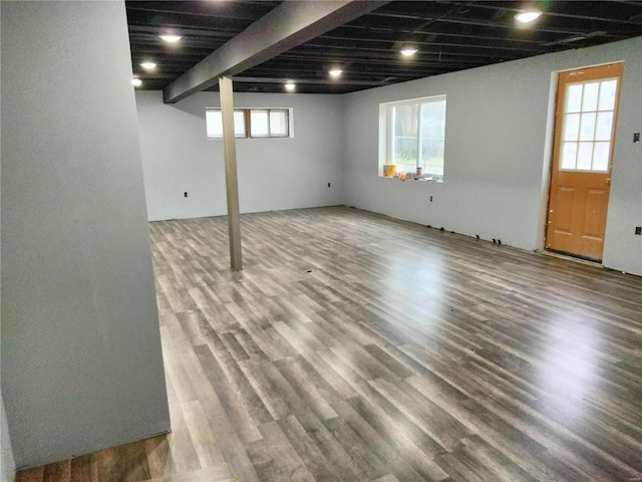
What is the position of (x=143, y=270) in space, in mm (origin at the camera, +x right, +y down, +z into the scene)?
(-883, 148, 2311)

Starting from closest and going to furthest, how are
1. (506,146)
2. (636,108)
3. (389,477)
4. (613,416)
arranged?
(389,477) < (613,416) < (636,108) < (506,146)

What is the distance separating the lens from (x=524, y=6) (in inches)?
139

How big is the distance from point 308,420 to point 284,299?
198 centimetres

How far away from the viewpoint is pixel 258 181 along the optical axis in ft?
31.7

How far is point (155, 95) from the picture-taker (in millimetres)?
8555

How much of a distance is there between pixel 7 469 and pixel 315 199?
28.4 feet

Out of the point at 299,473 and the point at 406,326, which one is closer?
the point at 299,473

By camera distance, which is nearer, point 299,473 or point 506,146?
point 299,473

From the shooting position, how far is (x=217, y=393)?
2812 mm

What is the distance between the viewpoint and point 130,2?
3154 millimetres

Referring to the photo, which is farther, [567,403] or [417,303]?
[417,303]

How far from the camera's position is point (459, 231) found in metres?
7.34

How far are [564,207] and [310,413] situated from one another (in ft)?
15.4

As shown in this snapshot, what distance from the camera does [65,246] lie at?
7.01ft

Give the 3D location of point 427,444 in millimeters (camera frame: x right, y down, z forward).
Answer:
(533, 1013, 2311)

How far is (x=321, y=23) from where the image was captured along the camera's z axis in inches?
116

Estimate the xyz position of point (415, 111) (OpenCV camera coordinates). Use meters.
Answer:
(1.69, -2.30, 8.27)

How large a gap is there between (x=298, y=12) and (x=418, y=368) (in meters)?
2.50

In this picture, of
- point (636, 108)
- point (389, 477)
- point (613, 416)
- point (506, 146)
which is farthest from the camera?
point (506, 146)

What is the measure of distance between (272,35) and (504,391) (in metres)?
2.95

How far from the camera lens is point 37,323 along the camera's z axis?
2.14 meters

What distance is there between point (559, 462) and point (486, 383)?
2.37 ft
